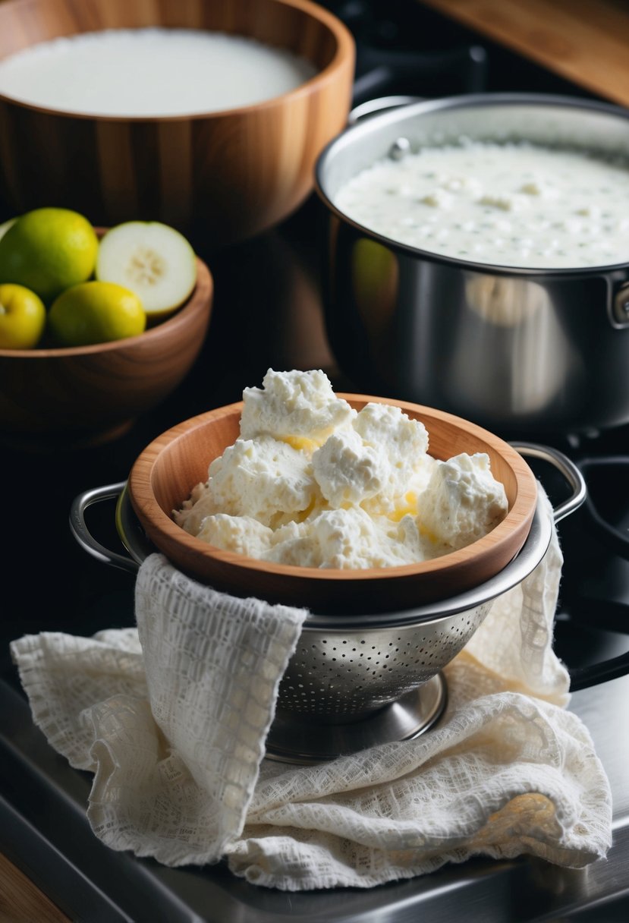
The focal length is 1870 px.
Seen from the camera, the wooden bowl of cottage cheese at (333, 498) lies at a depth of 82cm.
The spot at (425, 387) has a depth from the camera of 104cm.
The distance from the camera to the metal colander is 80cm.
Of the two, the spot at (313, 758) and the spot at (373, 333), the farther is the spot at (373, 333).
